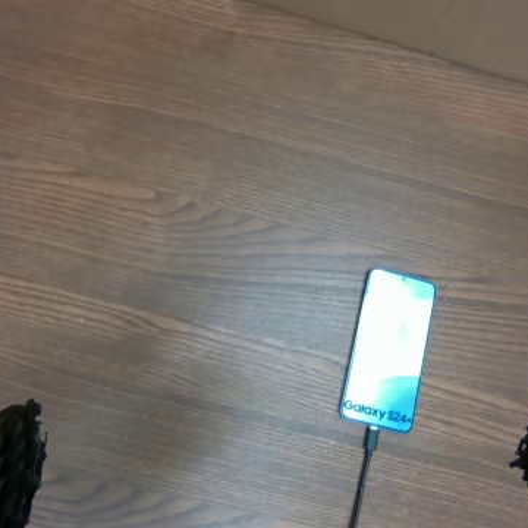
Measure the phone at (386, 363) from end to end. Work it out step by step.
True span ≈ 15.6 cm
Edges: (374, 425), (404, 275)
Apparent span = √((404 − 374)² + (425 − 275)²) = 153 px
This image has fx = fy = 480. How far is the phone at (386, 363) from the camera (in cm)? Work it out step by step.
Depth = focal length × true span / apparent span = 480 × 15.6 / 153 = 48.9 cm
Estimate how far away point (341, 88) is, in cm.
54.9
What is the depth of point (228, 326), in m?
0.480
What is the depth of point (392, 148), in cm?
54.3
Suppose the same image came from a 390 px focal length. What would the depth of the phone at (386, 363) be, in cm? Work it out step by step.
Depth = focal length × true span / apparent span = 390 × 15.6 / 153 = 39.8 cm
